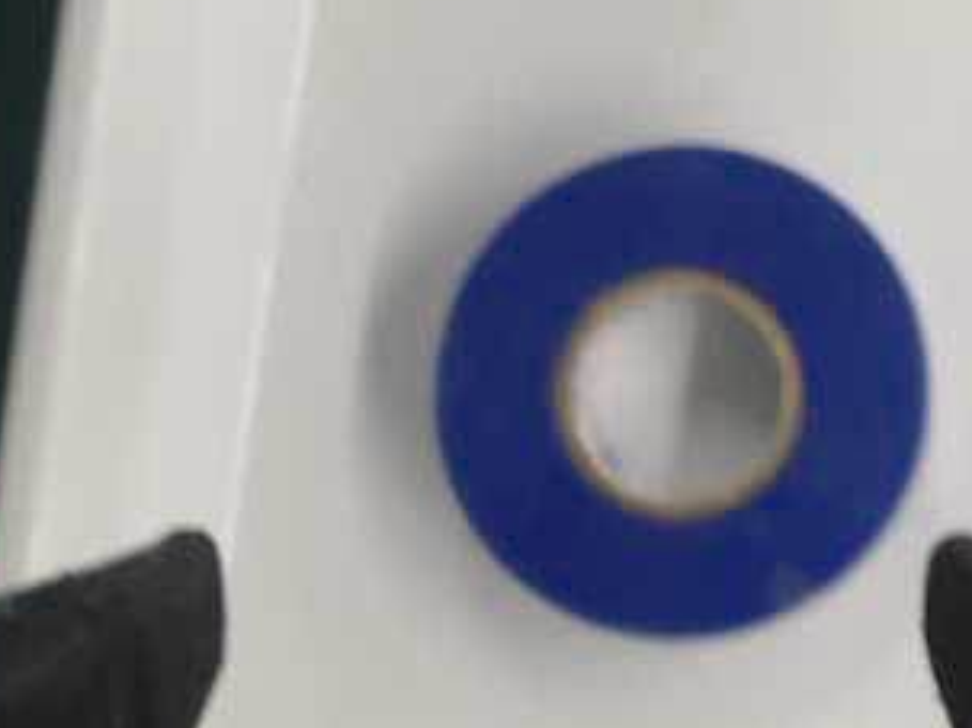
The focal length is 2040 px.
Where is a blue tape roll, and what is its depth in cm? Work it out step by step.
Position in the image: (739, 219)
Opposite edges: (437, 391), (925, 391)
Span in pixels = 925 - 437 = 488 px
Physical span ≈ 7.3 cm
Distance from the camera = focal length × physical span / span in pixels = 2040 × 7.3 / 488 = 30.5 cm
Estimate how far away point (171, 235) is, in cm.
31.2
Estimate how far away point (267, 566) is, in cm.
33.3
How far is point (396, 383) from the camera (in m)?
0.329
